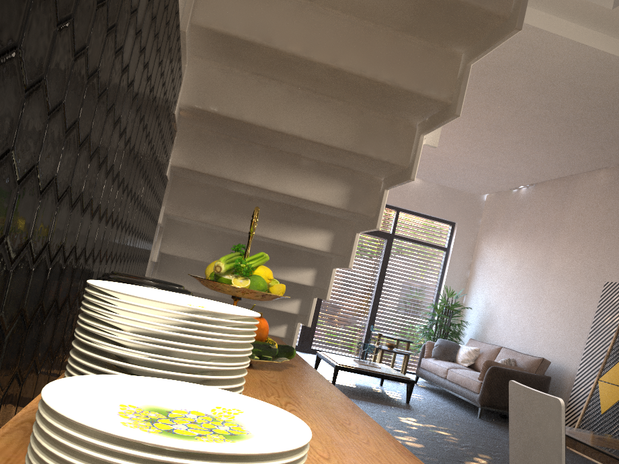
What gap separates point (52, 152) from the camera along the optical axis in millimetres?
641

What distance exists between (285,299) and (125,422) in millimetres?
2855

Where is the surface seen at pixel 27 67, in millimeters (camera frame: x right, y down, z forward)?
(-233, -135, 507)

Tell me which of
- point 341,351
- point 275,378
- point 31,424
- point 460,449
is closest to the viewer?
point 31,424

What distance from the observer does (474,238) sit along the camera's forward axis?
10986mm

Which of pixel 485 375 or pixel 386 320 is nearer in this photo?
pixel 485 375

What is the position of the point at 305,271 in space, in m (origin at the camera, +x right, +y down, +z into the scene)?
(-0.02, 0.20, 3.04)

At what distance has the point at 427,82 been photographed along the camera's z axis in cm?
195

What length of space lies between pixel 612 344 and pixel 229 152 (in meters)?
5.94

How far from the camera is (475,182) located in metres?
9.81

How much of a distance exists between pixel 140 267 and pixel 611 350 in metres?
6.25

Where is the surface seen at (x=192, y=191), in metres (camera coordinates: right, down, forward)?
(-0.52, -0.18, 2.66)

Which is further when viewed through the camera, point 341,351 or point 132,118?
point 341,351

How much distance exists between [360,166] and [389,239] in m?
8.46

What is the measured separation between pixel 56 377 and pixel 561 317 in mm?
8028

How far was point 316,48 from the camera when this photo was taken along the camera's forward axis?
1.88m

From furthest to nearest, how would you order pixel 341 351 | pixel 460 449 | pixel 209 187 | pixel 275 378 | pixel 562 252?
pixel 341 351
pixel 562 252
pixel 460 449
pixel 209 187
pixel 275 378

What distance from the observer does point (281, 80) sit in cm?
213

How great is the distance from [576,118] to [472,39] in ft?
15.8

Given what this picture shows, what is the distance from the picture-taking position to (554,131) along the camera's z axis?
6.65 metres

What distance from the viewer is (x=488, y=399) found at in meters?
7.29

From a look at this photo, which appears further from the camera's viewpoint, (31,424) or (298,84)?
(298,84)

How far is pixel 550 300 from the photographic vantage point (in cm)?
830
